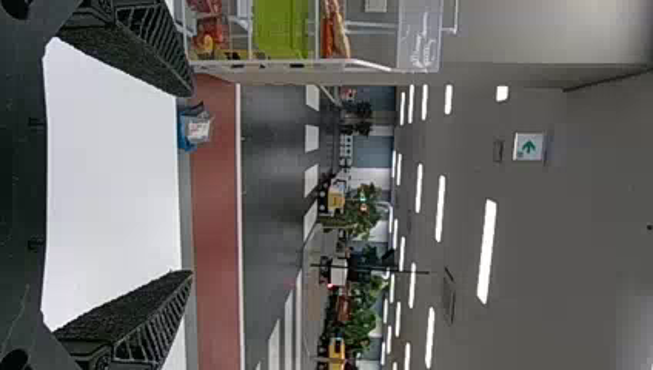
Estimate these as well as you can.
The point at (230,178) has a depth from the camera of 289.4 cm.
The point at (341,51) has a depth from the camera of 134.7 cm.
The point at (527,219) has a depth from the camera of 317.4 cm.
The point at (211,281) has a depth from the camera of 277.7 cm.
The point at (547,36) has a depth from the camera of 184.7 cm.
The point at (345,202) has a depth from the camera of 955.9 cm.
